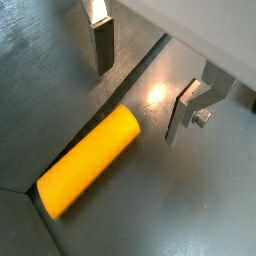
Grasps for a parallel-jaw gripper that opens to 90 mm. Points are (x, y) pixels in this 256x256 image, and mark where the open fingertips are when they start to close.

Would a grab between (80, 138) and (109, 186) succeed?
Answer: Yes

